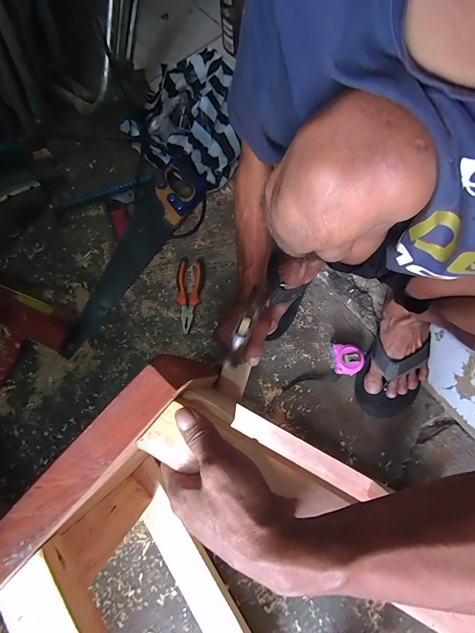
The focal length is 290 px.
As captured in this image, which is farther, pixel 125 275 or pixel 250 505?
pixel 125 275

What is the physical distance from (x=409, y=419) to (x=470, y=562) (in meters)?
0.453

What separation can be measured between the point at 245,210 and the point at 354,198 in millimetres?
258

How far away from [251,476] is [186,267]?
1.622ft

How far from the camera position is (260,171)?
1.327 feet

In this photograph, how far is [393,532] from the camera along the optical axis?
0.626 feet

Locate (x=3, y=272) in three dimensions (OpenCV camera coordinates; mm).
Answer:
(-501, -95, 628)

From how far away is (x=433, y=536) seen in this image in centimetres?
18.1

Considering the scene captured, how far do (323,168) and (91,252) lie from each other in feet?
1.966

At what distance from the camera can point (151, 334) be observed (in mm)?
616

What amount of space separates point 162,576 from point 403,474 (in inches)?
18.65

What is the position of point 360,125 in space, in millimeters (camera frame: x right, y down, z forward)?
(78, -121, 186)

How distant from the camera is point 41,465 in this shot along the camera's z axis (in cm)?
55.9

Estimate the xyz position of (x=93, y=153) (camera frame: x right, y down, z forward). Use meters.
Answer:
(-0.343, -0.390, 0.700)

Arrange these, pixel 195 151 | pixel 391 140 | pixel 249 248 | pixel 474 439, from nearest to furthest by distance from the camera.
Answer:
pixel 391 140
pixel 249 248
pixel 474 439
pixel 195 151

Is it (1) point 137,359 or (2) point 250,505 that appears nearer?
(2) point 250,505

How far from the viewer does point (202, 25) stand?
2.714ft

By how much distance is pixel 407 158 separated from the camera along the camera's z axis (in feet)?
0.586

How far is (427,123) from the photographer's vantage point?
18.2cm

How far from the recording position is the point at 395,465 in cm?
55.5

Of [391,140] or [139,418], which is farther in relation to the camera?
[139,418]

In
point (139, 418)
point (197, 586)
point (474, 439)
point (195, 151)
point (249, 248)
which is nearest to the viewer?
point (139, 418)

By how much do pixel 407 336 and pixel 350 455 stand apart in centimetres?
24.8
